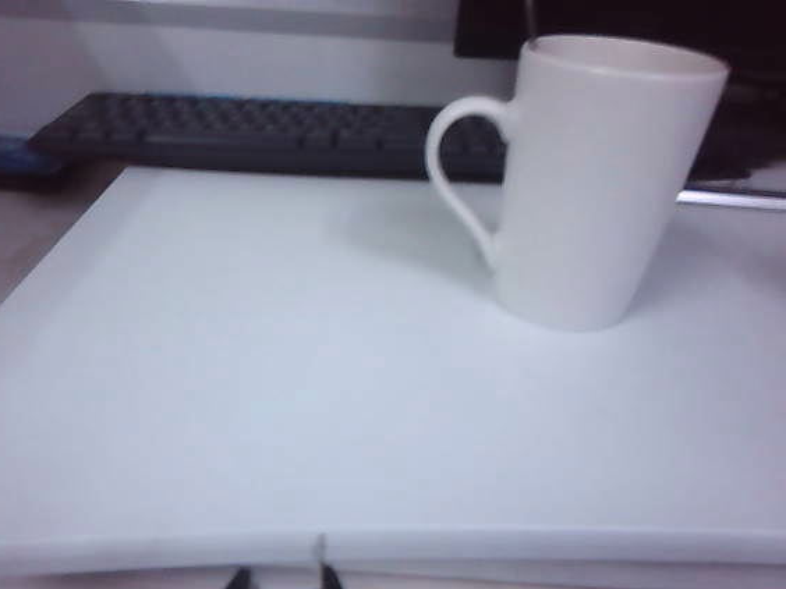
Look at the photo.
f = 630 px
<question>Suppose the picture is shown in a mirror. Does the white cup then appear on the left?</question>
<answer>Yes.</answer>
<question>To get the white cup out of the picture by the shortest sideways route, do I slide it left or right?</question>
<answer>Right.</answer>
